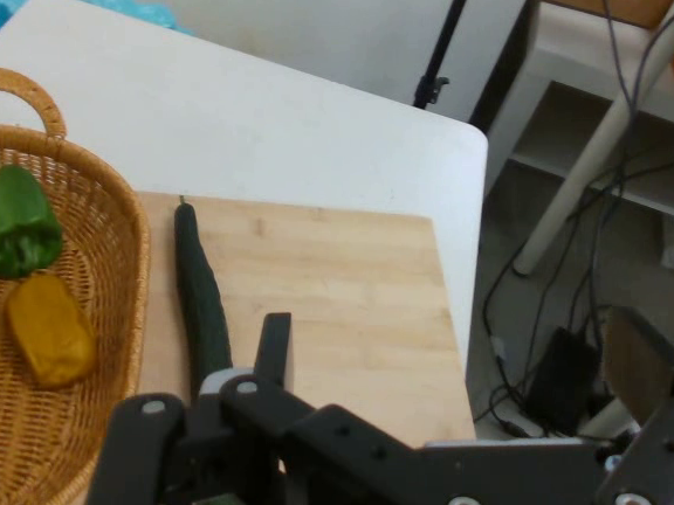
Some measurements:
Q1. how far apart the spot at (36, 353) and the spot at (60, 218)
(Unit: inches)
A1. About 6.5 inches apart.

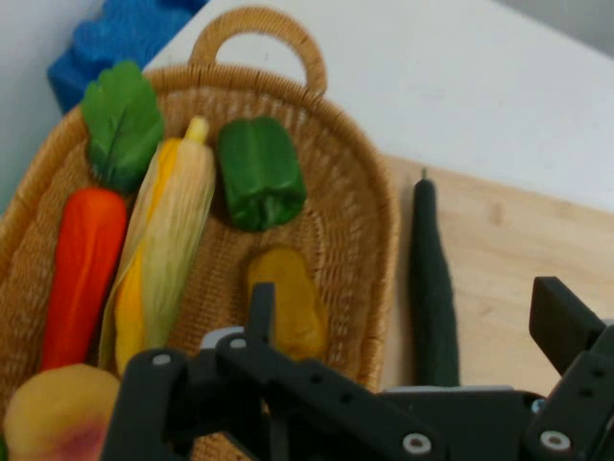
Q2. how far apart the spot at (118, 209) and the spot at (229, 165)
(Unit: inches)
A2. About 3.5 inches apart.

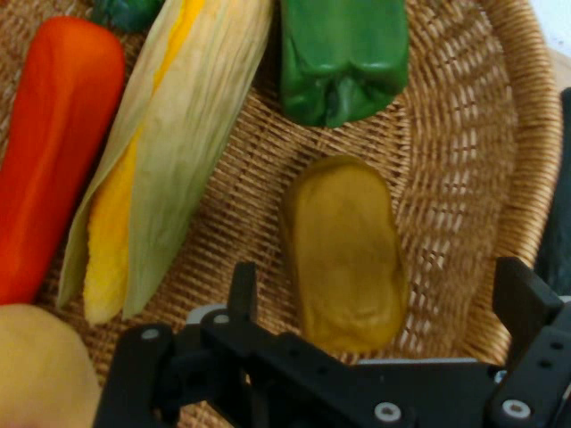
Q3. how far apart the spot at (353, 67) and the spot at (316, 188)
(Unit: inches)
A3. About 2.3 inches apart.

